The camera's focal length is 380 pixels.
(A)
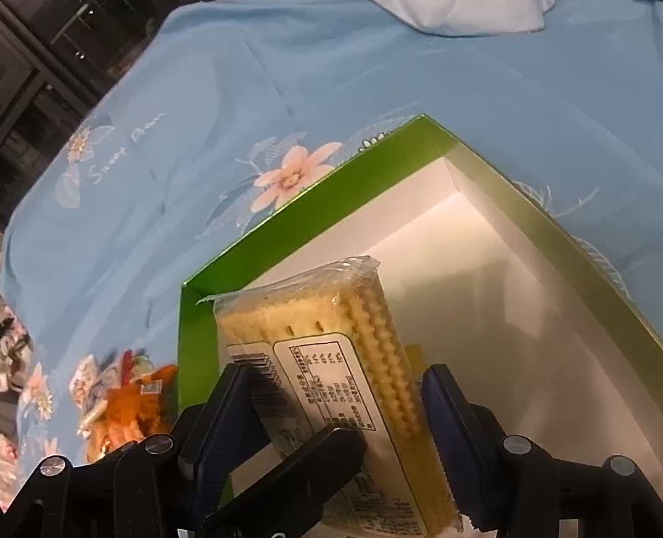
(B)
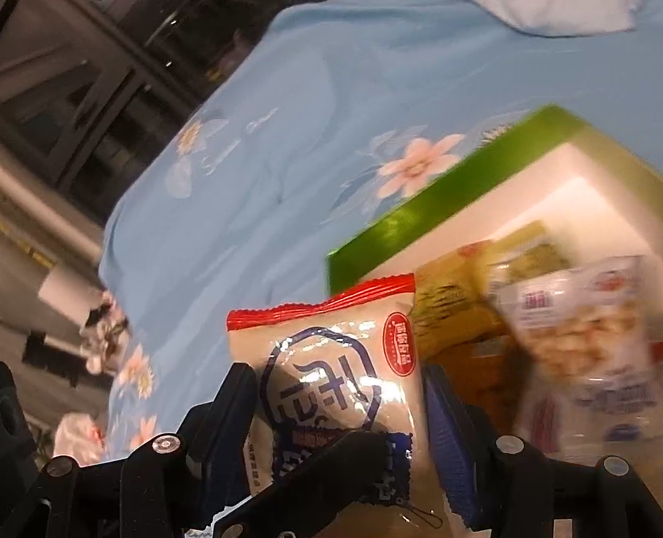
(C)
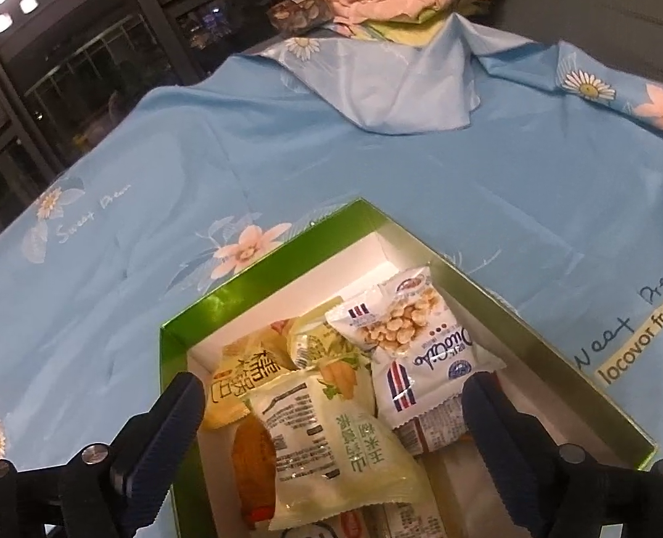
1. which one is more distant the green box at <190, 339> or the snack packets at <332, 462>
the green box
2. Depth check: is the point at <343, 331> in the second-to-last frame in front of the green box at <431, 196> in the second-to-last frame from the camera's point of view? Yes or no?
yes
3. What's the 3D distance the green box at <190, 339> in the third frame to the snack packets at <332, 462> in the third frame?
18.5cm
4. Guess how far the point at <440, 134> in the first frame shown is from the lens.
20.3cm
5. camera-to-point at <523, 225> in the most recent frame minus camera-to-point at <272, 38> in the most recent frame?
-29.4cm
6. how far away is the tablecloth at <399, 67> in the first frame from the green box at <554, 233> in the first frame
36.4cm
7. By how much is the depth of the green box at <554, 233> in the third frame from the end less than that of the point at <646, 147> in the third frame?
17.2cm
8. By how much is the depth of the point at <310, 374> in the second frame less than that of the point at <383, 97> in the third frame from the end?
27.0cm
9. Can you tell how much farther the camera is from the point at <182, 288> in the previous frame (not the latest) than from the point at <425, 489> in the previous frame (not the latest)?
58.1cm
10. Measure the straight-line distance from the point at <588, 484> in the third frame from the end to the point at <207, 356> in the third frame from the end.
21.5cm
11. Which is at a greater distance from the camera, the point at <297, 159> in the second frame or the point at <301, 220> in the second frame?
the point at <297, 159> in the second frame
